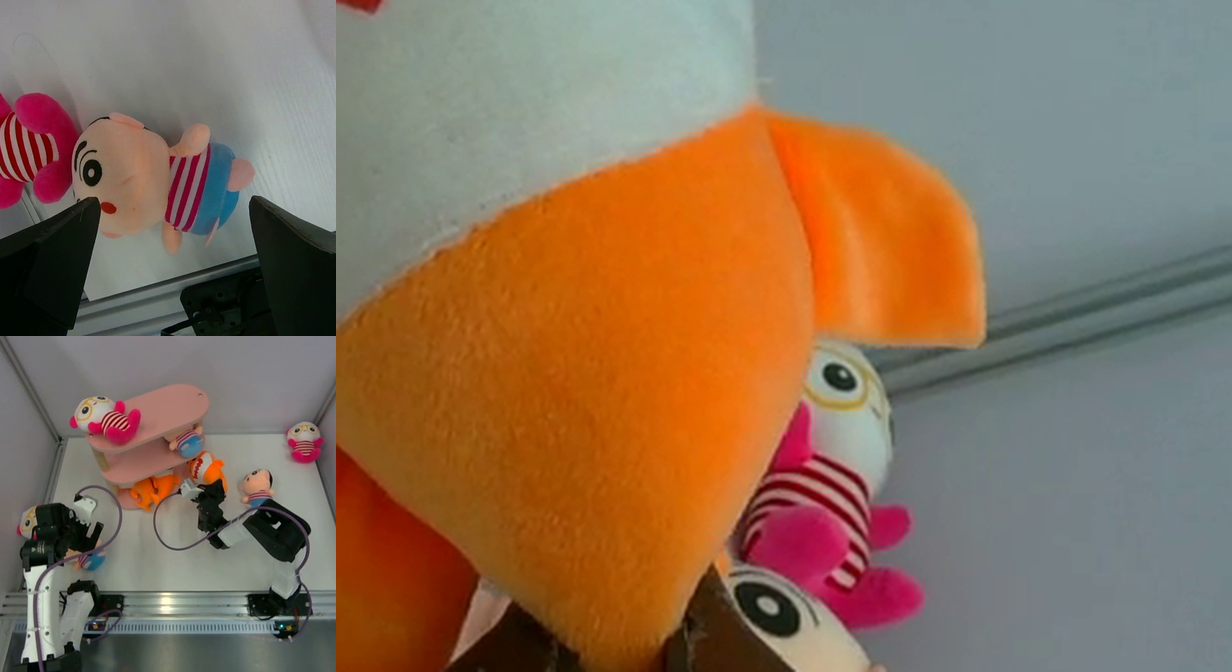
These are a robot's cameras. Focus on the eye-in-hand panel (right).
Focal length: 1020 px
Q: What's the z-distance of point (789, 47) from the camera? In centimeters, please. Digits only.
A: 51.4
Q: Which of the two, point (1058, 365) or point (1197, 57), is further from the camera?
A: point (1058, 365)
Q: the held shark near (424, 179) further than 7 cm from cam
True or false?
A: true
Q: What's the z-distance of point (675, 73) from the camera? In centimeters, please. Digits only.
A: 11.8
